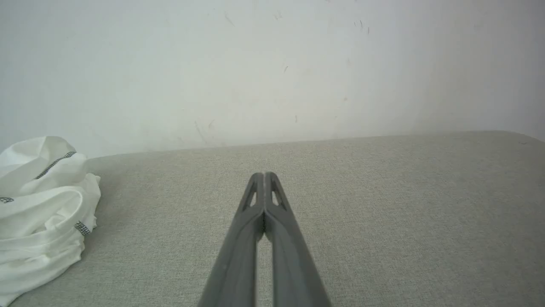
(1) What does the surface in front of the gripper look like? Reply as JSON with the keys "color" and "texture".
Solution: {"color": "greyish beige", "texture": "fabric-like"}
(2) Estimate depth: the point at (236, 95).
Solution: 51.5 cm.
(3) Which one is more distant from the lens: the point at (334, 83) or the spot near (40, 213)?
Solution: The point at (334, 83).
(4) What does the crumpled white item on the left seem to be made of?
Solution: Fabric
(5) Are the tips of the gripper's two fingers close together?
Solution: Yes, the tips of the two fingers are close together.
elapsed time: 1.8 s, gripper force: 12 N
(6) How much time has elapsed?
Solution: 1.8 s
